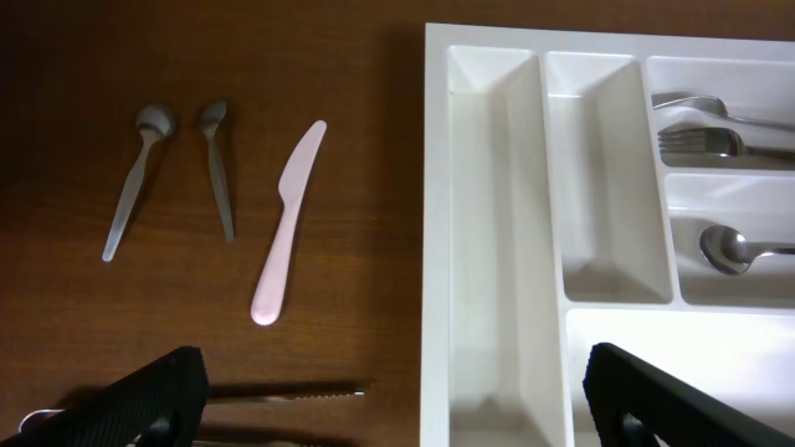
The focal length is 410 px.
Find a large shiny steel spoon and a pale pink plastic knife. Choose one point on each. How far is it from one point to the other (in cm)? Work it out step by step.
Large shiny steel spoon: pixel (729, 252), depth ≈ 32.5 cm
Pale pink plastic knife: pixel (268, 296), depth ≈ 30.4 cm
Gap across the image ≈ 36.9 cm
Depth gap = 32.5 − 30.4 = 2.1 cm
Distance = √(gap across the image² + depth gap²) = √(36.9² + 2.1²) = 37.0 cm
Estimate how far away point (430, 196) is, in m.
0.282
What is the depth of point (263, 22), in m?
0.373
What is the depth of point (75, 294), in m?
0.303
